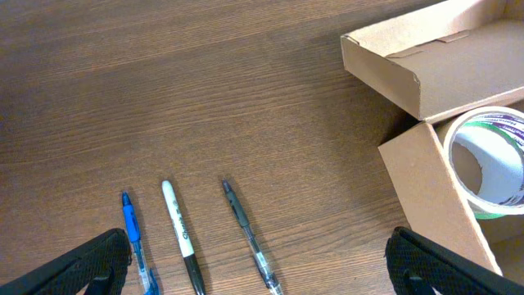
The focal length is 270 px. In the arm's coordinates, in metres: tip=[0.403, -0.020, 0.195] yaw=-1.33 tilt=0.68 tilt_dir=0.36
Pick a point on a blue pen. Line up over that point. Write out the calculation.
Blue pen: pixel (148, 279)
Spot straight below the gripper: (278, 218)
Error right in the image ≈ -0.139 m
Error up in the image ≈ -0.068 m
Image right, in the arm's axes = (cos(yaw), sin(yaw)) = (cos(-1.33), sin(-1.33)) = (0.238, -0.971)
Image up, in the arm's axes = (-sin(yaw), cos(yaw)) = (0.971, 0.238)
Move = error right · image right + error up · image up = -0.139 · (0.238, -0.971) + (-0.068) · (0.971, 0.238) = (-0.099, 0.119) m
Target = tip + move = (0.403, -0.020) + (-0.099, 0.119) = (0.304, 0.099) m
Length of the move = √((-0.099)² + 0.119²) = 0.155 m
Lined up before the move (within 0.02 m)? 0.155 ≥ 0.02, so no
